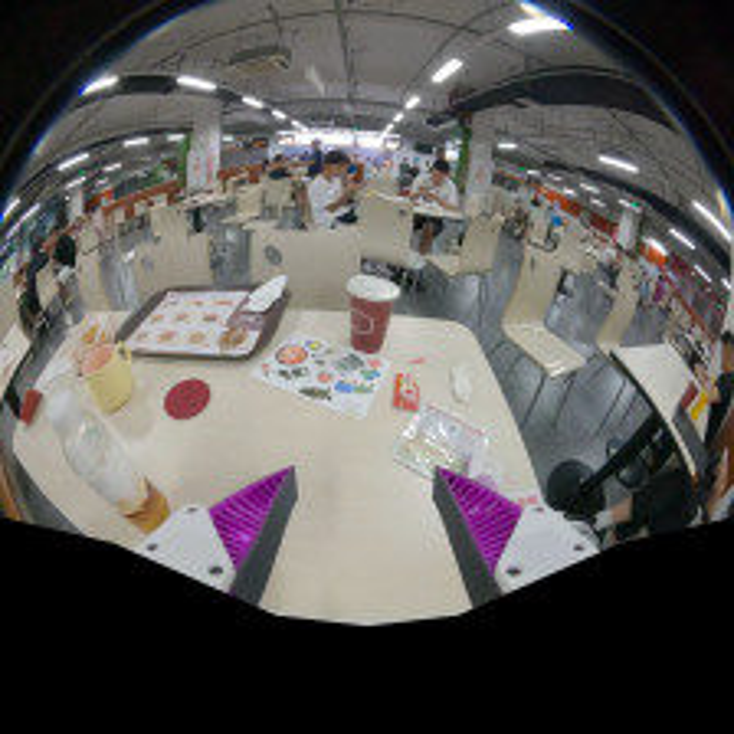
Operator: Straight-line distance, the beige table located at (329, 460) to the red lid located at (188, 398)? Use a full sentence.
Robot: A straight line from the beige table located at (329, 460) to the red lid located at (188, 398) would be 0.261 meters long.
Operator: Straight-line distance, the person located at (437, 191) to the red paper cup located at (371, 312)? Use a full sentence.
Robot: A straight line from the person located at (437, 191) to the red paper cup located at (371, 312) would be 2.555 meters long.
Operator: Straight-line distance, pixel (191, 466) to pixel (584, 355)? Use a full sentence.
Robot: A straight line from pixel (191, 466) to pixel (584, 355) would be 2.983 meters long.
